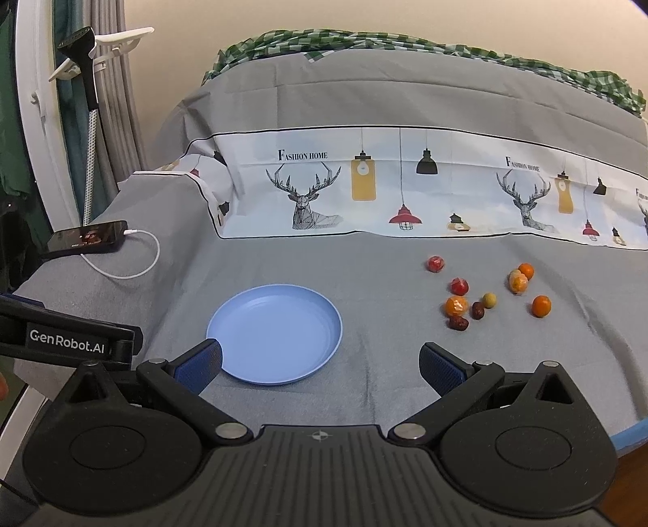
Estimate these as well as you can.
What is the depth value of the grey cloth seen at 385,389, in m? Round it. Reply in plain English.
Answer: The camera is separated from the grey cloth seen at 385,389 by 0.35 m.
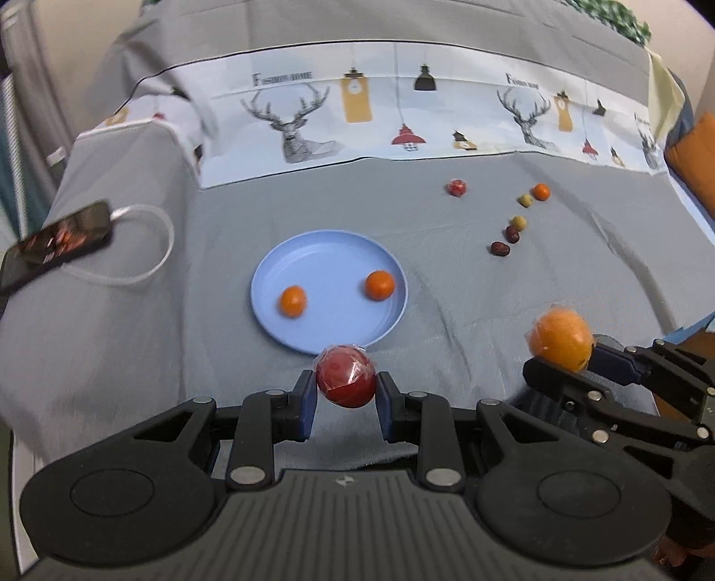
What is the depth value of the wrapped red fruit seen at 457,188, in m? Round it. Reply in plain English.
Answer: The camera is separated from the wrapped red fruit seen at 457,188 by 0.55 m.
